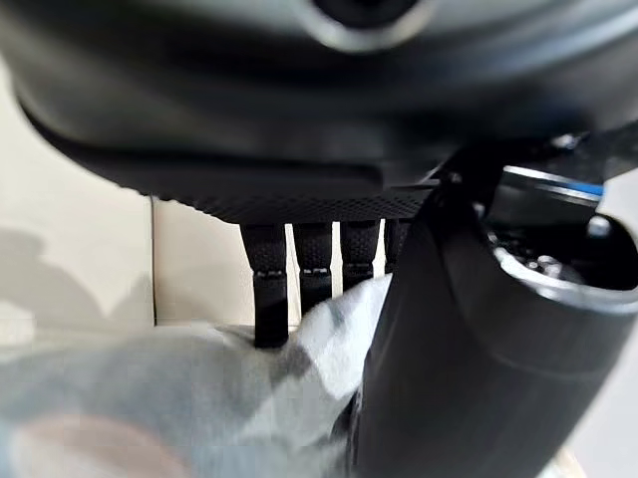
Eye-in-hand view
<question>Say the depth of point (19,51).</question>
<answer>roughly 4.6 cm</answer>
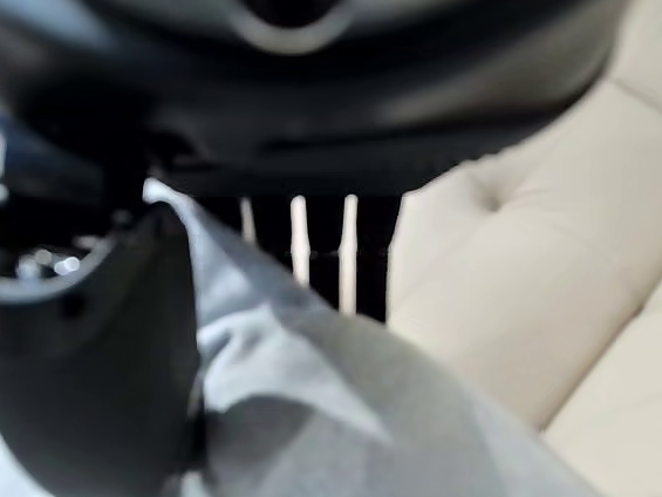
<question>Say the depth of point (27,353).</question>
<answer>roughly 5.6 cm</answer>
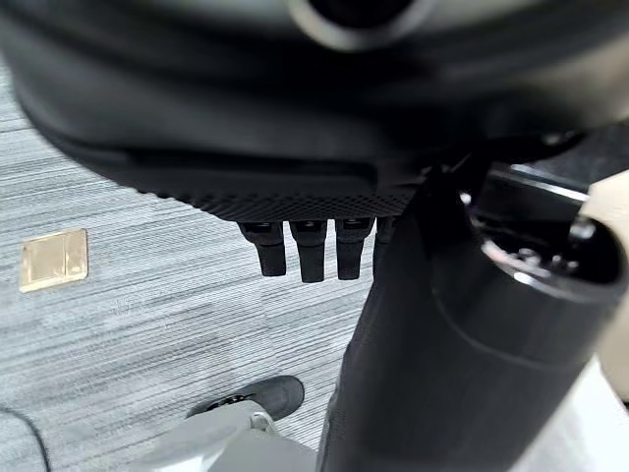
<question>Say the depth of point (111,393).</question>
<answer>roughly 50.3 cm</answer>
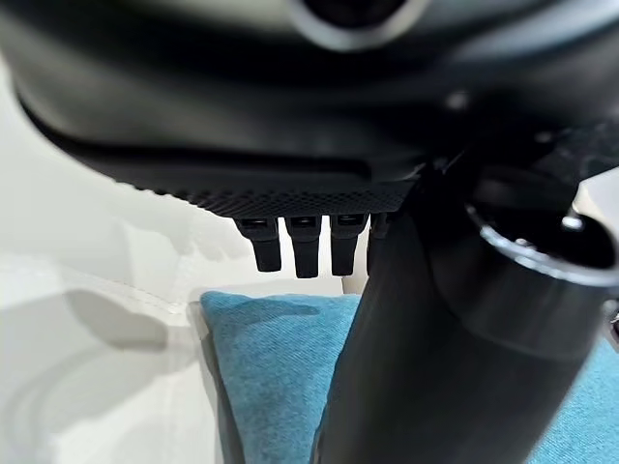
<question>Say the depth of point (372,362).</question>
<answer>roughly 8.4 cm</answer>
